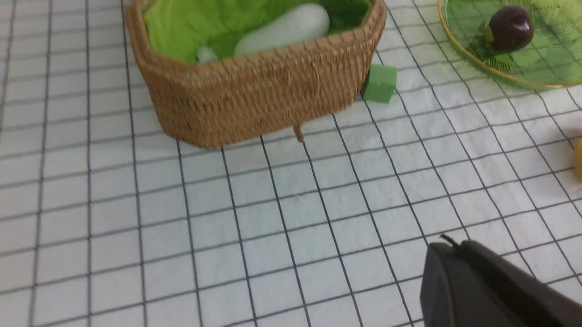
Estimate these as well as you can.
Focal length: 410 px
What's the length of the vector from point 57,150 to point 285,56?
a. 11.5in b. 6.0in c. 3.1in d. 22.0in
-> a
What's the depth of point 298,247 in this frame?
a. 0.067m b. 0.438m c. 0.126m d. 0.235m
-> b
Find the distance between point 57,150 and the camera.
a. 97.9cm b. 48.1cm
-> b
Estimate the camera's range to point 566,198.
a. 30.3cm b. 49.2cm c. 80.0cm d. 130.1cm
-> b
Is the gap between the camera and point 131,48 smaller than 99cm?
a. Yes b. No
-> a
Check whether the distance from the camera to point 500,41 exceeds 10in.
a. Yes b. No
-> a
